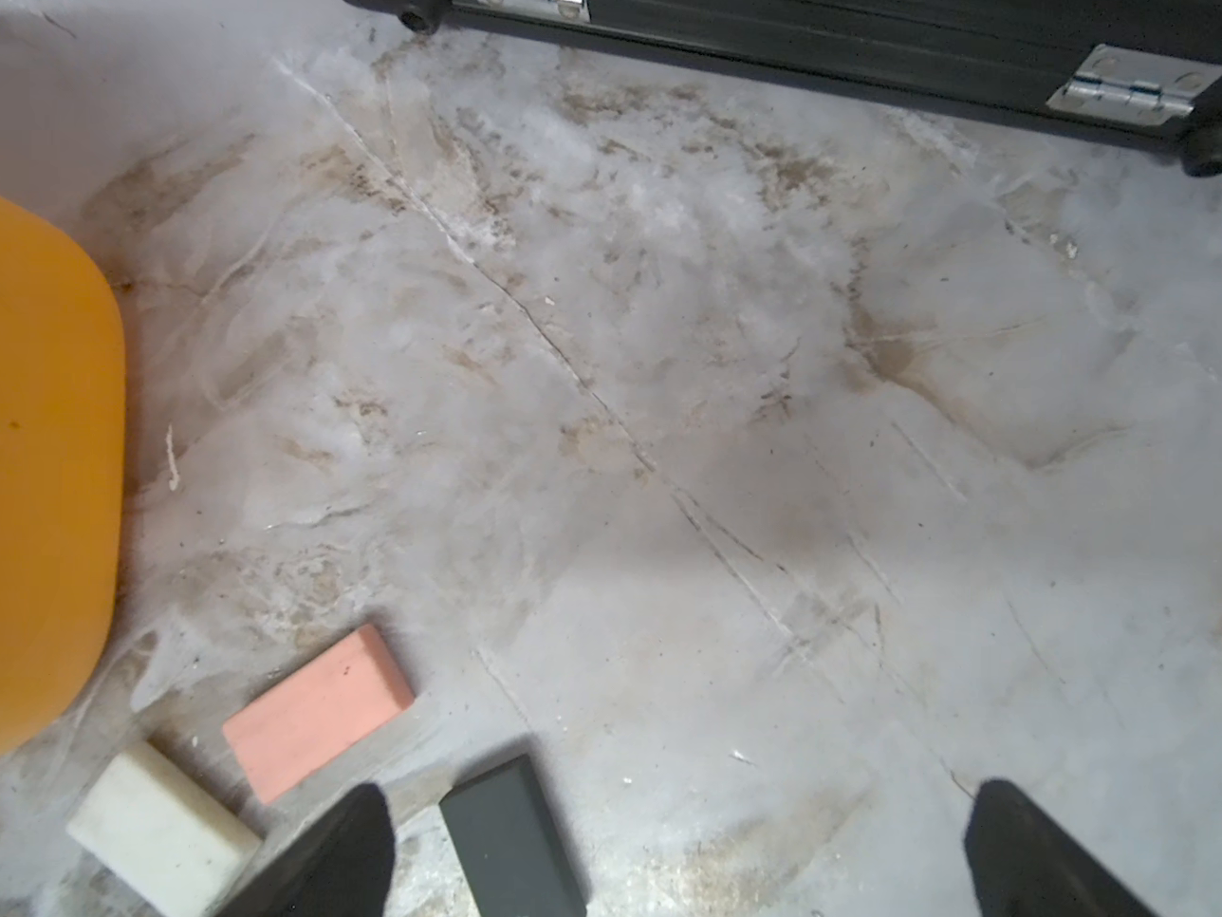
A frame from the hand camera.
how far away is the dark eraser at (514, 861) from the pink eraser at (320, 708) 2.6 inches
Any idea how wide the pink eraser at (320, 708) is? 1.0 inches
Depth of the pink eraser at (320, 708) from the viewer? 6.9 inches
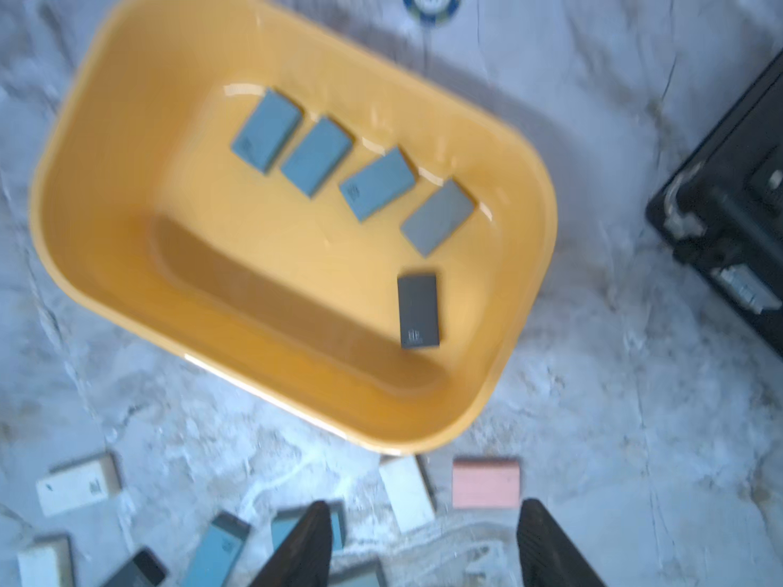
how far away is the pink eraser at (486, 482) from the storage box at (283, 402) 5.5 inches
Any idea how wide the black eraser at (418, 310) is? 1.0 inches
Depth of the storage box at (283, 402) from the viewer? 6.9 inches
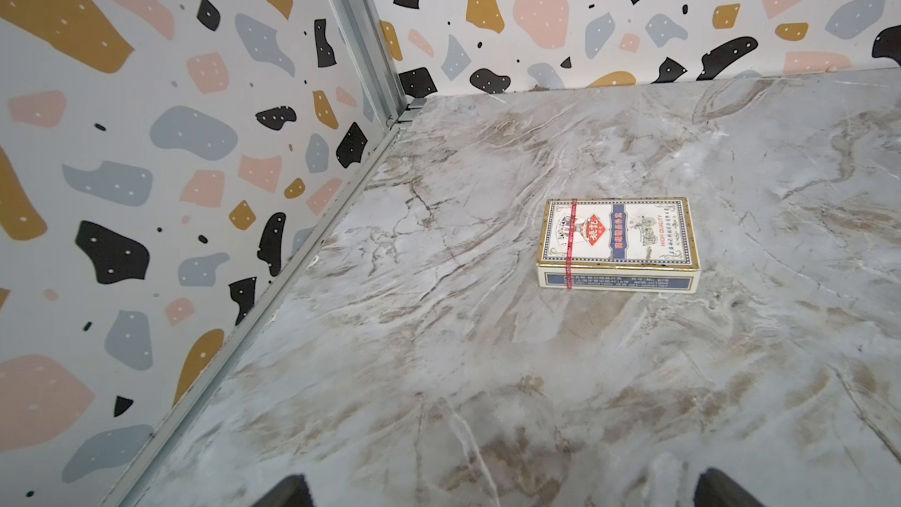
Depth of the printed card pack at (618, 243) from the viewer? 8.8 inches
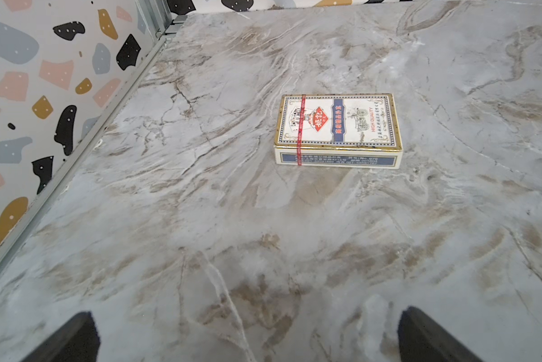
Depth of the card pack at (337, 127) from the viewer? 8.9 inches
